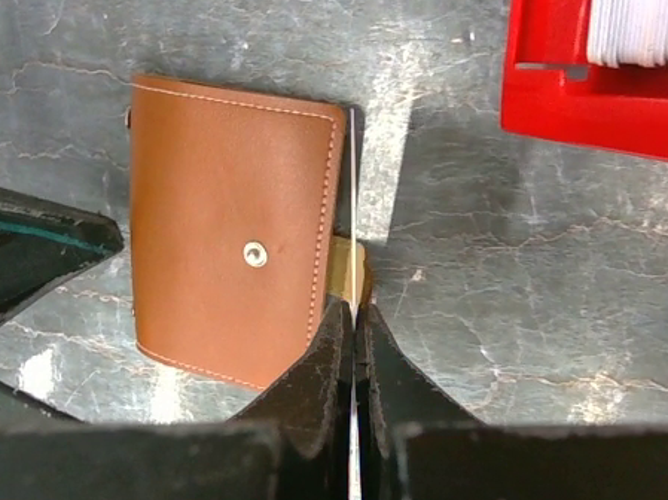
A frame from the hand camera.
point [158, 103] / the card at [354, 188] distance: 7 centimeters
camera range to the card at [354, 188]: 19 centimeters
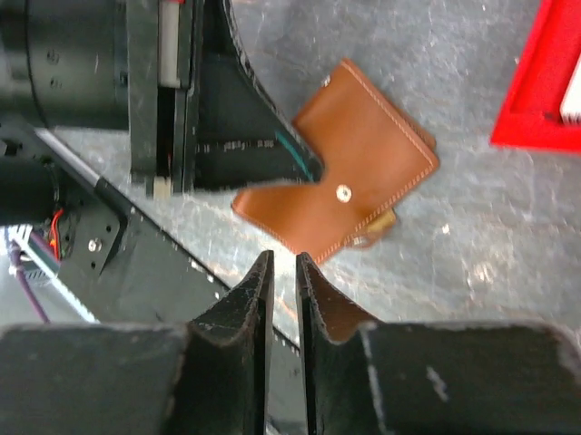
the credit cards at [572, 100] / the card holder at [354, 177] distance: 10 centimeters
camera range to the card holder at [354, 177]: 21 centimeters
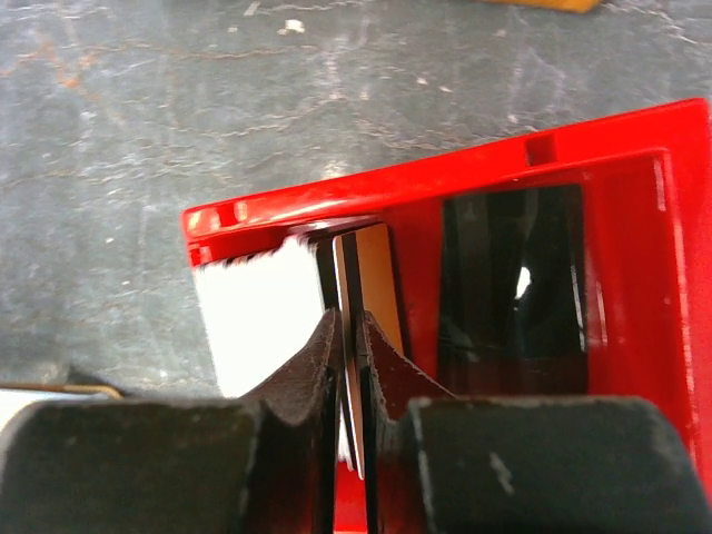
the thin credit card at [373, 273] / the white credit card at [261, 317] distance: 5 centimeters
camera range to the thin credit card at [373, 273]: 17 centimeters
